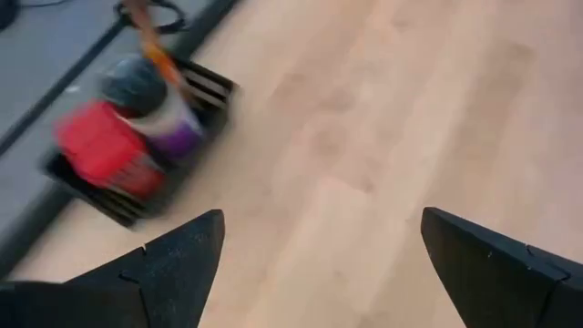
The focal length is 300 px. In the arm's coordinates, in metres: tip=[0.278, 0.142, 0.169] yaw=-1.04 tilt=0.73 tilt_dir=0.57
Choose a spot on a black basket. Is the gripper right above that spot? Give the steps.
Black basket: pixel (213, 87)
Where the gripper would land: (312, 258)
Gap right in the picture ≈ -0.096 m
Gap up in the picture ≈ 0.159 m
Picture right, in the arm's axes = (cos(yaw), sin(yaw)) = (cos(-1.04), sin(-1.04)) = (0.506, -0.862)
Picture up, in the arm's axes = (-sin(yaw), cos(yaw)) = (0.862, 0.506)
Move = gap right × picture right + gap up × picture up = -0.096 × (0.506, -0.862) + 0.159 × (0.862, 0.506) = (0.088, 0.163) m
Target = tip + move = (0.278, 0.142) + (0.088, 0.163) = (0.366, 0.305) m
Length of the move = √(0.088² + 0.163²) = 0.185 m
Lined up (within 0.02 m)? 0.185 ≥ 0.02, so no
